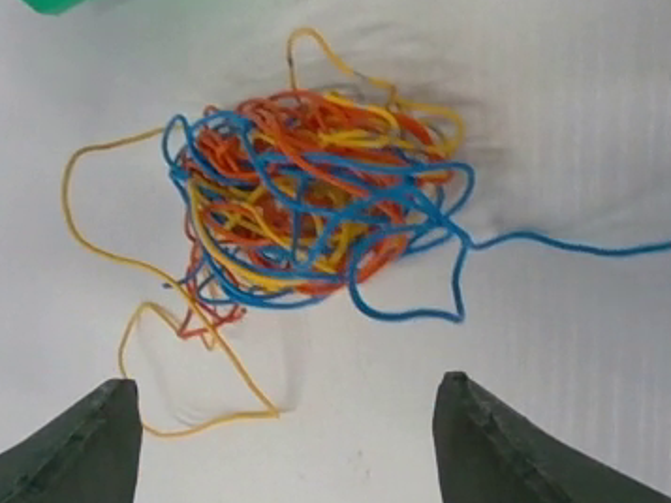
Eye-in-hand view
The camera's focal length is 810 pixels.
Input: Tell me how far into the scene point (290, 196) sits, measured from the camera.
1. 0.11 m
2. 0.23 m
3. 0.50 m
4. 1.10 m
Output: 2.
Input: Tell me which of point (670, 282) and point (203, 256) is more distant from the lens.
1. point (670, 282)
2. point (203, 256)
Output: 2.
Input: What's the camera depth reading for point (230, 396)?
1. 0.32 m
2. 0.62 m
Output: 1.
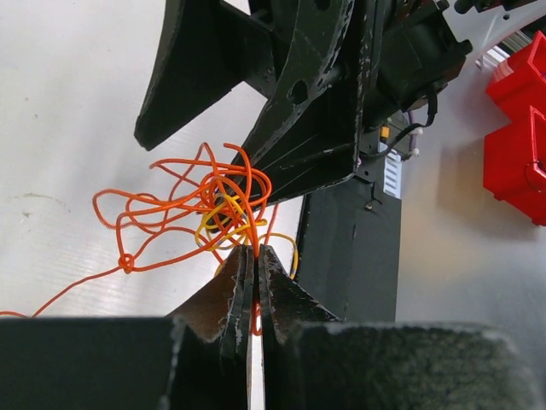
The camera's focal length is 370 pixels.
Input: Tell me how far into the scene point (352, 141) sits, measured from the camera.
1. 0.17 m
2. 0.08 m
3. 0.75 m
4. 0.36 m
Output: 1.
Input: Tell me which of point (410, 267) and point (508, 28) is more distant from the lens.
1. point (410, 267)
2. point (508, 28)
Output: 1.
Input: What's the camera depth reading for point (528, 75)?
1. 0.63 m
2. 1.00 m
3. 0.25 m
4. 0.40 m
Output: 1.
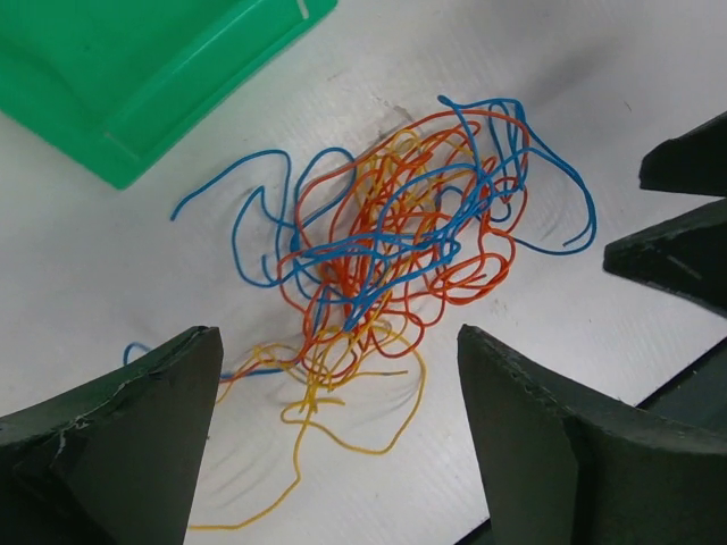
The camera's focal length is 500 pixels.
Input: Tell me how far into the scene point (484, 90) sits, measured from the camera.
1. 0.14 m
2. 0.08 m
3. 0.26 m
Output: 3.
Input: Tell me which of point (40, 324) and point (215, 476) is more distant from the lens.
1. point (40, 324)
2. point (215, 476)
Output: 2.
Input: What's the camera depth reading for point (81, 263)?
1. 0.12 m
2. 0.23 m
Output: 2.
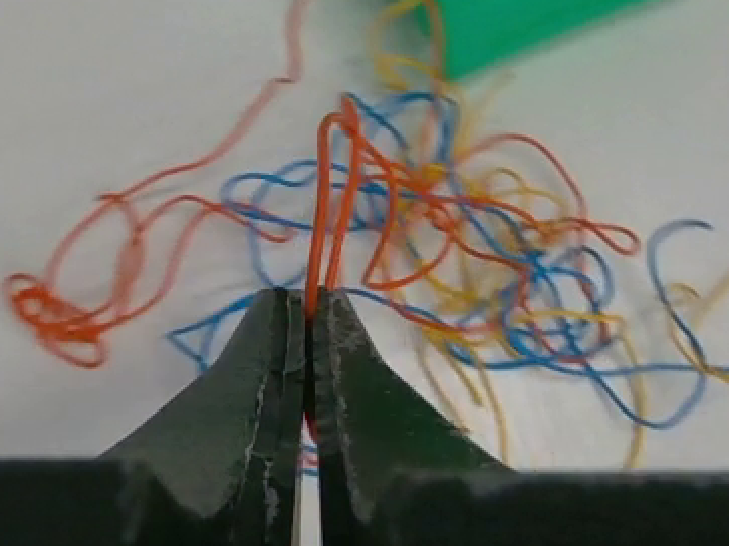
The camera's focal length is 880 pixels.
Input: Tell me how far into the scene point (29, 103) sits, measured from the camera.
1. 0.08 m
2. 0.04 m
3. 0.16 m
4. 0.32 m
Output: 4.
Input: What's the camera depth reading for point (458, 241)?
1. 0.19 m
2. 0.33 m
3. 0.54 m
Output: 2.
